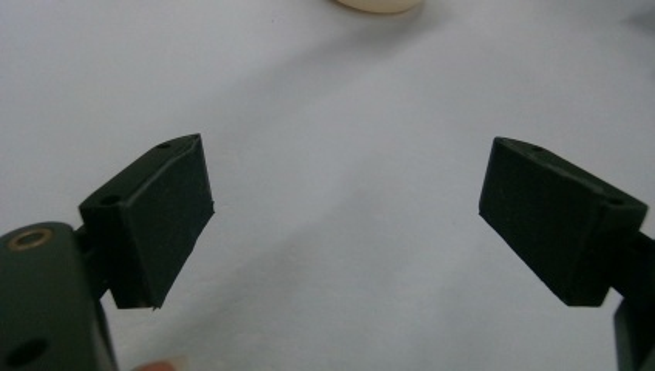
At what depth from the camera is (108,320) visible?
0.12 m

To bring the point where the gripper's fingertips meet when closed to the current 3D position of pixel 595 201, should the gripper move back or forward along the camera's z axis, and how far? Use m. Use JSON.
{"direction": "back", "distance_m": 0.041}

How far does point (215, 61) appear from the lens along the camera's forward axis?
201mm

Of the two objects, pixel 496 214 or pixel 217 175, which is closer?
pixel 496 214

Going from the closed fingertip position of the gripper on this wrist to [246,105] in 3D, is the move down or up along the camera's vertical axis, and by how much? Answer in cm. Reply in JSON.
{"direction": "up", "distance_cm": 3.9}

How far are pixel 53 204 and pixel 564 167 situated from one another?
18.0 cm

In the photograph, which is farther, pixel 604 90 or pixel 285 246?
pixel 604 90

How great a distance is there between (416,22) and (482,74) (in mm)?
67

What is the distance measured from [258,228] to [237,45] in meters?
0.13

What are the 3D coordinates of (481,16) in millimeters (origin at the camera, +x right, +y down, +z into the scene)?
(128, -141, 277)

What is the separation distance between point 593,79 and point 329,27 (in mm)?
205

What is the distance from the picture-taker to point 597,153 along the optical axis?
210mm

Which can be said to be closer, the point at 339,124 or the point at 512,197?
the point at 512,197

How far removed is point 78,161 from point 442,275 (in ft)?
0.57

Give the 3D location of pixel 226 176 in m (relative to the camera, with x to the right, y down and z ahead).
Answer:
(-0.048, -0.004, 0.160)

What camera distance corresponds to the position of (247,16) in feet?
0.75

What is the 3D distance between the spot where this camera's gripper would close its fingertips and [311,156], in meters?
0.07

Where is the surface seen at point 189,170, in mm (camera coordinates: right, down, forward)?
(-36, -4, 87)

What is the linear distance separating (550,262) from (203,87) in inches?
7.08

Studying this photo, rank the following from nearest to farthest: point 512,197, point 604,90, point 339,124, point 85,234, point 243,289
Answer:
point 85,234 < point 512,197 < point 243,289 < point 339,124 < point 604,90

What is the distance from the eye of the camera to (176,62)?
0.20 m

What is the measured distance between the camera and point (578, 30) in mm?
290

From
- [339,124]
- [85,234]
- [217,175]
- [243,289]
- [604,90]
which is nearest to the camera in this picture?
[85,234]

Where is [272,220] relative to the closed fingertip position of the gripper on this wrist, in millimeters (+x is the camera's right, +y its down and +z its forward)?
(-29, 20, 44)

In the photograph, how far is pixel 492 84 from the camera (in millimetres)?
230

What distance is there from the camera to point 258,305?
131 millimetres

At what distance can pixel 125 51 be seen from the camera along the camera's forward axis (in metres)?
0.19
